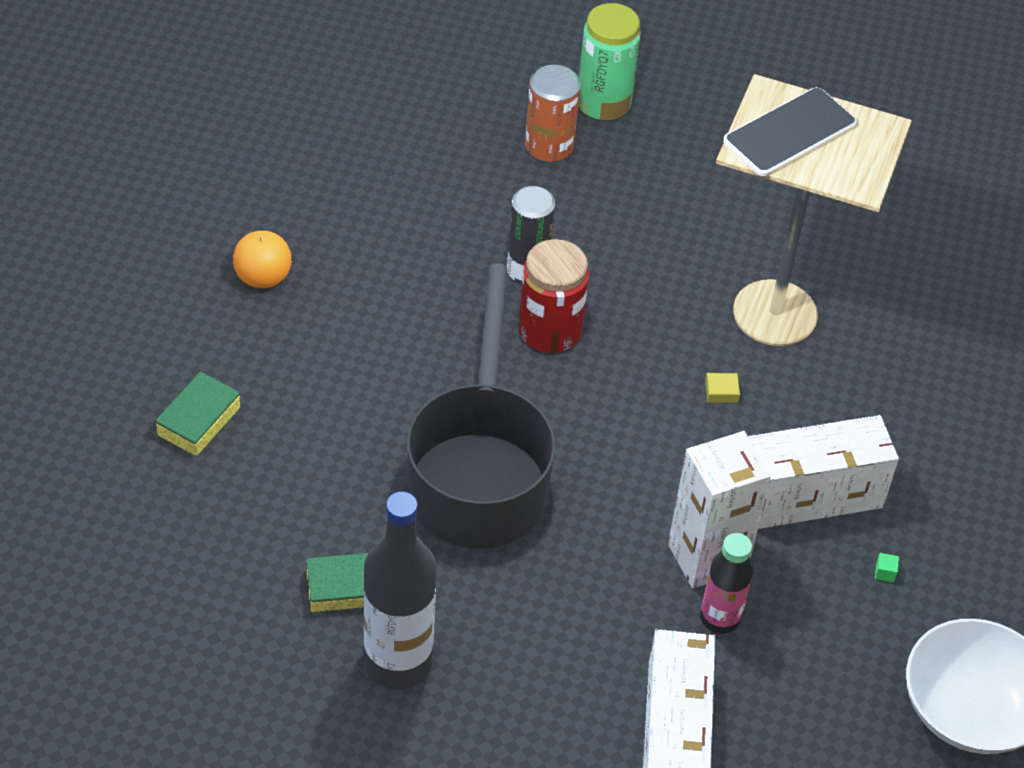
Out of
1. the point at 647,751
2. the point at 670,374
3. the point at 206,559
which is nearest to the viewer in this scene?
the point at 647,751

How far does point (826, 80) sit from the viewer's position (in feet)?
9.938

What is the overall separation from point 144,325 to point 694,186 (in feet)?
2.460

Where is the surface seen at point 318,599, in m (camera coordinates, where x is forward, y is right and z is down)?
(2.429, -0.216, 0.241)

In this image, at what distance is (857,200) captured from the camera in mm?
2454

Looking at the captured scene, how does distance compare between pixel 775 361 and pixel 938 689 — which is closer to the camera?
pixel 938 689

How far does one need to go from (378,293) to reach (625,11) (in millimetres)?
509

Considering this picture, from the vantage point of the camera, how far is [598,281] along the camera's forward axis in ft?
9.111

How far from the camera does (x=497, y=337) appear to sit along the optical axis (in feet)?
8.449

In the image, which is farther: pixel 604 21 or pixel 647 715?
pixel 604 21

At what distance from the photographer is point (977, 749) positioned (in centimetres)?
233.0

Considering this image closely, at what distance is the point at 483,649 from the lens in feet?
7.974

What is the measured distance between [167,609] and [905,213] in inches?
43.97

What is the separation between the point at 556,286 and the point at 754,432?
0.989ft

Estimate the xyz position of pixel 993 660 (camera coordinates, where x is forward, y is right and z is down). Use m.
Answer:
(2.440, 0.541, 0.310)

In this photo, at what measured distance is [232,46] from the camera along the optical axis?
9.867 feet

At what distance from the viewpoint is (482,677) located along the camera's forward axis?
240.8cm
